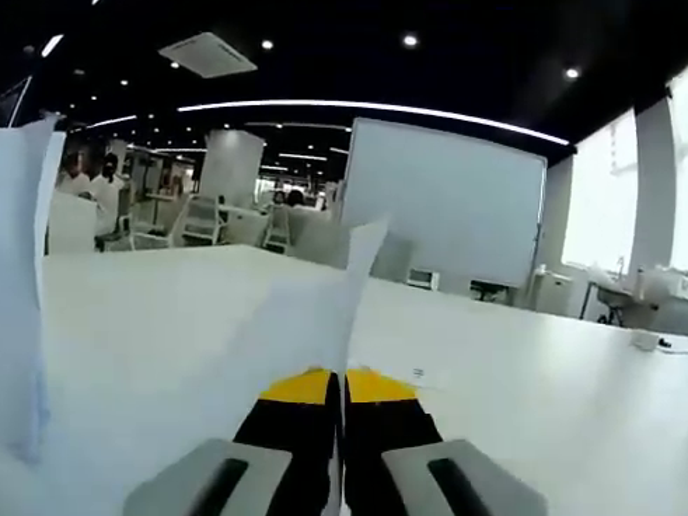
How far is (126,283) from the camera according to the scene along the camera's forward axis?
0.431 metres

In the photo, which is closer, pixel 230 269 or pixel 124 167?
pixel 230 269

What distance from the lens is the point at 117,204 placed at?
2.203 metres

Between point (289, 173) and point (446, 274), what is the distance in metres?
3.719

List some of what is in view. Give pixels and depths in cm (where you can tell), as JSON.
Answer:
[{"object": "white table", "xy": [547, 417], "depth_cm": 25.5}, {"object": "whiteboard", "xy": [442, 213], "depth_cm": 117.6}, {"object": "printing papers", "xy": [358, 269]}]

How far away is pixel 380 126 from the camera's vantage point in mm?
1171

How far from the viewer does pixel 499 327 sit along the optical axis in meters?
0.608

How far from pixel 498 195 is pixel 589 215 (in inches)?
117.05

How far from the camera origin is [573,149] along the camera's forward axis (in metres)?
3.375

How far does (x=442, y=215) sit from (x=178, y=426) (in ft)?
3.856

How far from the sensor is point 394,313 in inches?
24.39

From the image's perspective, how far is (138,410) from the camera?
178 millimetres

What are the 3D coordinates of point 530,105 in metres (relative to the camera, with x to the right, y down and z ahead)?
(2.539, -1.994, 3.002)

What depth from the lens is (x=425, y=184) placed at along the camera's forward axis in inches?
46.16

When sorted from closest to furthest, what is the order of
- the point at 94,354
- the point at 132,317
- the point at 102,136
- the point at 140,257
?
the point at 94,354 < the point at 132,317 < the point at 140,257 < the point at 102,136

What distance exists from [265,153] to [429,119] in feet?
8.746

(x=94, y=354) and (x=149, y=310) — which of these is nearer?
(x=94, y=354)

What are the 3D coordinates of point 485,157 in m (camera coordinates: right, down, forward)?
(0.614, -0.423, 1.116)
